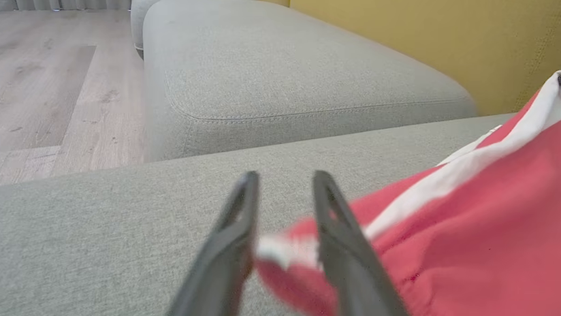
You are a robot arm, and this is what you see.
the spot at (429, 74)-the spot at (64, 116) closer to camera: the spot at (429, 74)
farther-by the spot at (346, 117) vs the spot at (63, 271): 34 cm
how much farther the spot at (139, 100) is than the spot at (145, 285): 114 cm
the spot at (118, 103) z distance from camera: 125 cm
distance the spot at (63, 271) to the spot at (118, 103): 122 cm
